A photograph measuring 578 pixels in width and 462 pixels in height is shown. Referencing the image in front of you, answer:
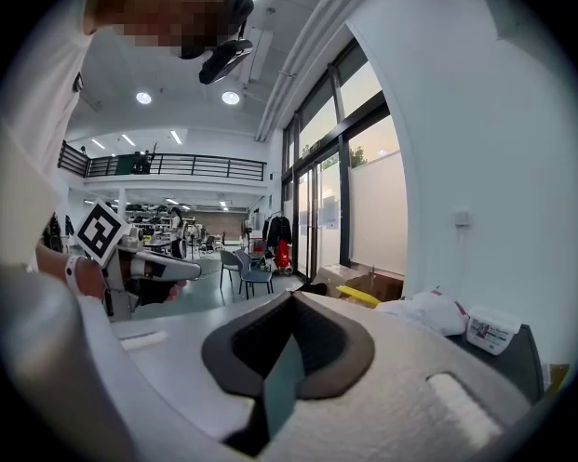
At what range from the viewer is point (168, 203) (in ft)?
15.897

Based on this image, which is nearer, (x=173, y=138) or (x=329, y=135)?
(x=329, y=135)

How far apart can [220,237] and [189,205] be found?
1.928m

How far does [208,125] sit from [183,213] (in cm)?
355.4

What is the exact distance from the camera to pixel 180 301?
1714 millimetres

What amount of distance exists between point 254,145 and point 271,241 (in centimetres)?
378.1

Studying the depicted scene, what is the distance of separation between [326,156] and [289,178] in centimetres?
155.8

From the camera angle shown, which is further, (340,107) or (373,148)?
(340,107)

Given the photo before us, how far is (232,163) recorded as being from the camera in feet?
14.322

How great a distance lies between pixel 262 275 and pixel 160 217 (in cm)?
427.4

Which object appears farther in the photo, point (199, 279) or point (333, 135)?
point (199, 279)

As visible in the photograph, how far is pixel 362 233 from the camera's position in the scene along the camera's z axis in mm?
1561

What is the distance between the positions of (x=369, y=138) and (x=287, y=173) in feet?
8.142

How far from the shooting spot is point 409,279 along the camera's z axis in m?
0.764

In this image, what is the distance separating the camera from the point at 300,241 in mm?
3033

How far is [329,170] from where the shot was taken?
2.087 metres

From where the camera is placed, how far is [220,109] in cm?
348.2

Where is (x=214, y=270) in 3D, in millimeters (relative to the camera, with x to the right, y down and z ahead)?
(-1900, 1013, 3319)

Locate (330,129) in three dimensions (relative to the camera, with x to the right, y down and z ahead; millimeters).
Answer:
(694, -1678, 1955)

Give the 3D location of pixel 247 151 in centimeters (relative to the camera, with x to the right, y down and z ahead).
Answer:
(-151.6, -283.0, 451.7)

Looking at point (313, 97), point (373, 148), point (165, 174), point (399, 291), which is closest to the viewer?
point (399, 291)

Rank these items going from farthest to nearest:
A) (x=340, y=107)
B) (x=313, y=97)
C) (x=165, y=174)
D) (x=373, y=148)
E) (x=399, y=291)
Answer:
(x=165, y=174), (x=313, y=97), (x=340, y=107), (x=373, y=148), (x=399, y=291)

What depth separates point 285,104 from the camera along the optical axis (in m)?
2.969
